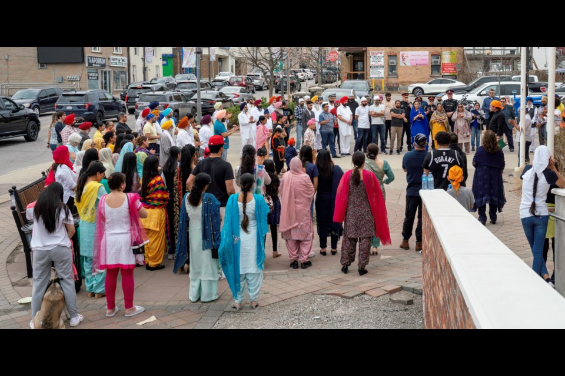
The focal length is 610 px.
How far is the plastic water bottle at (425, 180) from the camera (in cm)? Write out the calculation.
Opposite edges: (424, 172), (423, 189)
True size ≈ 24.4 cm
Size in the image = √((424 − 423)² + (189 − 172)²) = 17 px
Depth = focal length × true size ÷ size in the image = 610 × 24.4 ÷ 17 = 875.5 cm
